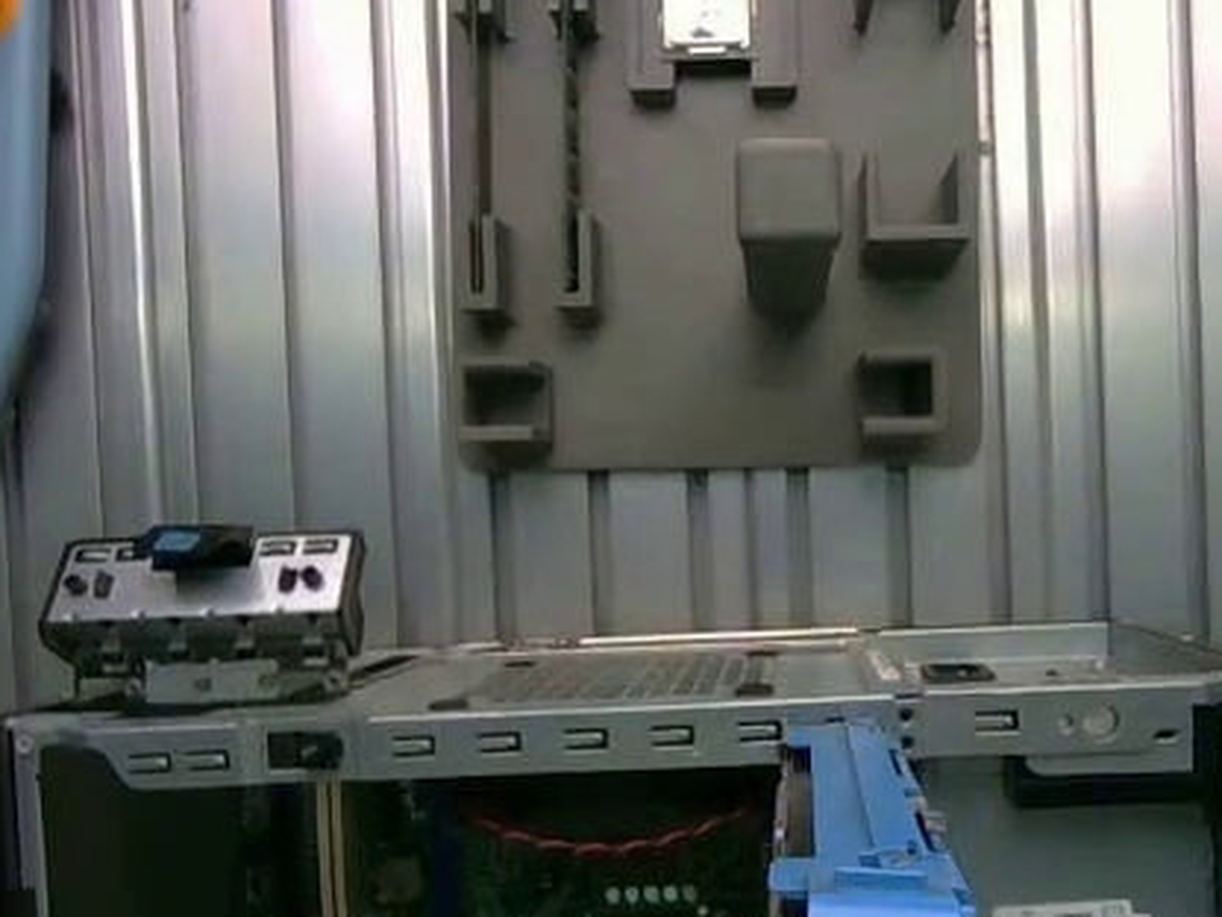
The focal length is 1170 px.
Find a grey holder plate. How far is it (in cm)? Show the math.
Position in the image: (712, 110)
Edges: (450, 185), (975, 177)
Apparent size = sqrt((975 - 450)^2 + (185 - 177)^2) = 525 px
Actual size ≈ 20.1 cm
Depth = focal length * actual size / apparent size = 1170 * 20.1 / 525 = 44.8 cm
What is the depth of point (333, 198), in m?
0.464
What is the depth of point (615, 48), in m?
0.450
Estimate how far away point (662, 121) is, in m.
0.451
